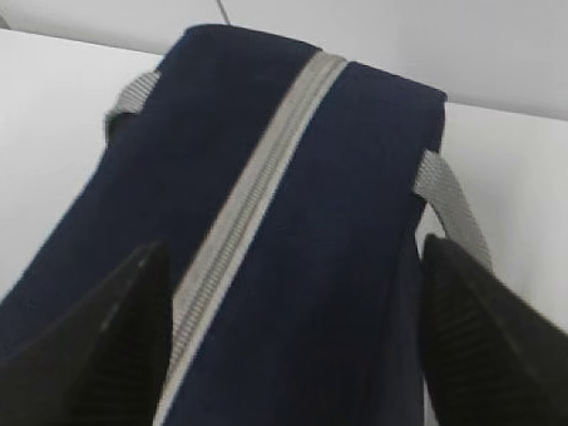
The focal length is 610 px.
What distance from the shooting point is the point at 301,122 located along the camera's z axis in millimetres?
239

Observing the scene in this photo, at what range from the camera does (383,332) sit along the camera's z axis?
19.2 cm

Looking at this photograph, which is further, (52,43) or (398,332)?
(52,43)

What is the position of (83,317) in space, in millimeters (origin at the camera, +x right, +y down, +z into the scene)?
(-29, 15, 92)

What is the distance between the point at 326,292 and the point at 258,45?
0.386 ft

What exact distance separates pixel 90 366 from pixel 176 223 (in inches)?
5.35

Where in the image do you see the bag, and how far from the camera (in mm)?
(322,292), 199 mm

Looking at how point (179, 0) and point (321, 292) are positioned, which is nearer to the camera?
point (321, 292)

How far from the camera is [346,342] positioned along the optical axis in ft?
0.624

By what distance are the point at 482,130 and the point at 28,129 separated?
452 millimetres

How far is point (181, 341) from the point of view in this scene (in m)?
0.194

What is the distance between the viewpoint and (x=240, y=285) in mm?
202

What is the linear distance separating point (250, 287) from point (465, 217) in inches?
3.66

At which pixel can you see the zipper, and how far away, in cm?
[252, 191], 22.1 cm

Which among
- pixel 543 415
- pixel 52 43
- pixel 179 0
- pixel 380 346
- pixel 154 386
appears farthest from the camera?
pixel 52 43

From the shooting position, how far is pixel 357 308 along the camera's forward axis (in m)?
0.195

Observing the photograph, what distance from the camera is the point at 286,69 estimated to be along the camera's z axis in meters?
0.256

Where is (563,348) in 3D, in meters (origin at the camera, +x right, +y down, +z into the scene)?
(0.036, 0.018, 0.082)

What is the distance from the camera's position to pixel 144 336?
10.2 cm
